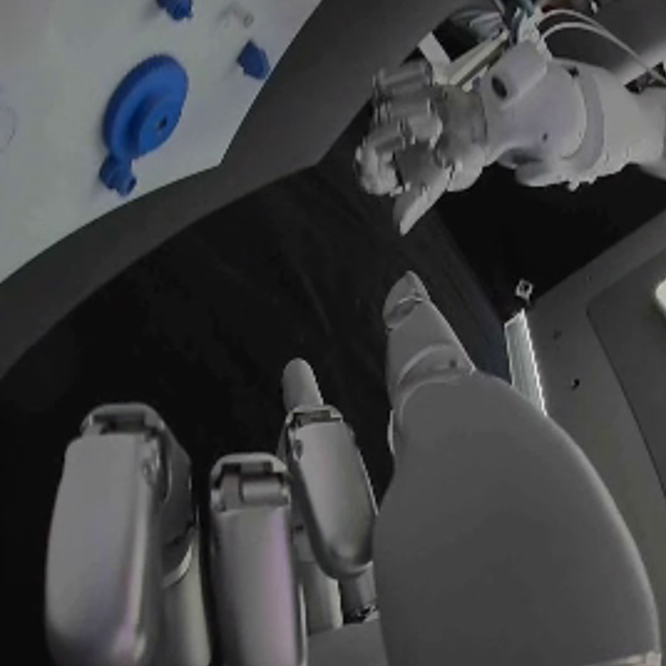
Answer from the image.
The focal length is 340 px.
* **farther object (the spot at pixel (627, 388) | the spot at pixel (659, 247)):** spot at pixel (659, 247)
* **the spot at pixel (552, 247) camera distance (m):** 2.64
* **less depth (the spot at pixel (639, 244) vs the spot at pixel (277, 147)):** spot at pixel (277, 147)
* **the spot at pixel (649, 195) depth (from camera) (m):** 2.07
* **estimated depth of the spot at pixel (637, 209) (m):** 2.16
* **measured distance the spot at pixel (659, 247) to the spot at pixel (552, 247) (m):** 0.96
